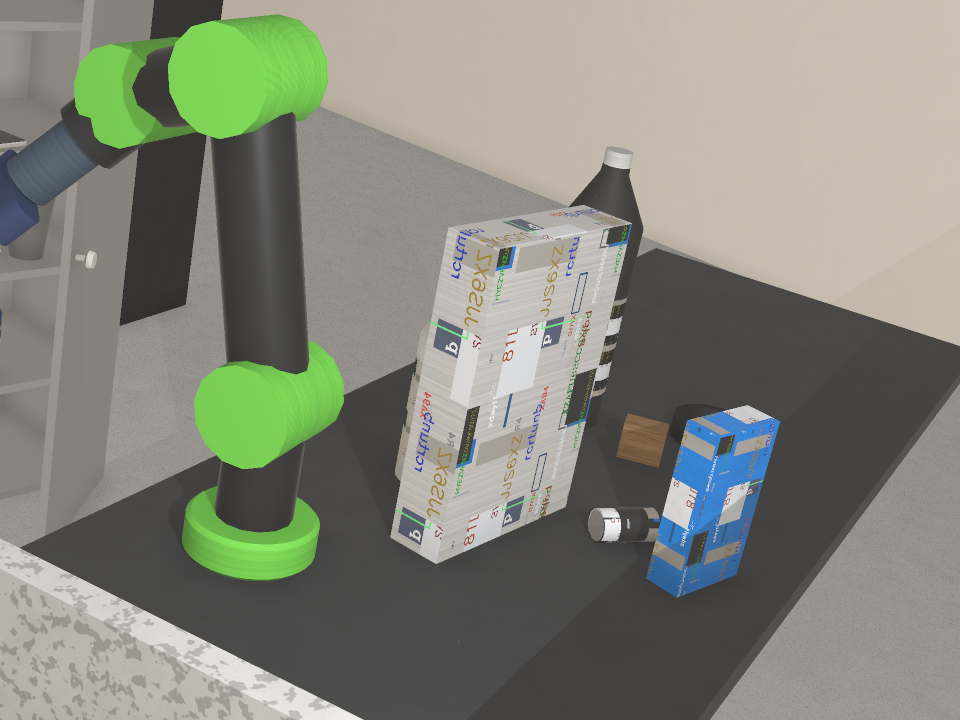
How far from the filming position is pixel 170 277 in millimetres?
3478

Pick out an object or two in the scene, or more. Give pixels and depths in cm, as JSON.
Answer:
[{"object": "box", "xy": [711, 499], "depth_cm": 130.0}, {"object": "block", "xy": [642, 440], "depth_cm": 158.4}]

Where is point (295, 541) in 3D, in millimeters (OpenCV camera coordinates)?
(-154, 151, 1222)

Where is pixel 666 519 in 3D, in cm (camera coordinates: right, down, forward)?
(16.8, 14.4, 132.3)

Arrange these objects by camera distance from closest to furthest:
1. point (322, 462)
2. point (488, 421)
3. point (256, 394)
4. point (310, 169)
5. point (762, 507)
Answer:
point (256, 394), point (488, 421), point (322, 462), point (762, 507), point (310, 169)

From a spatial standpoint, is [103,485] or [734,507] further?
[103,485]

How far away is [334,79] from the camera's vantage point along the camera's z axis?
5835 millimetres

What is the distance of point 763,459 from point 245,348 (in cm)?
48.6

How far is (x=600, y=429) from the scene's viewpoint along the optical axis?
1.659m

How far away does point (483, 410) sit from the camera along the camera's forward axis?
1.267 metres

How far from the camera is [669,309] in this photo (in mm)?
2124

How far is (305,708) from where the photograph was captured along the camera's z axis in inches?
24.78

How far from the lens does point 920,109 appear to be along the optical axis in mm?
4273

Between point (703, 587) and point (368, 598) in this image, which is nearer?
point (368, 598)

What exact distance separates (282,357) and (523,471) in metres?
0.293

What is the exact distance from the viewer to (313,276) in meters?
3.953

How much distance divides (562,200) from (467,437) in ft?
13.063

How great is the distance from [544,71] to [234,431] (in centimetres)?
413.1
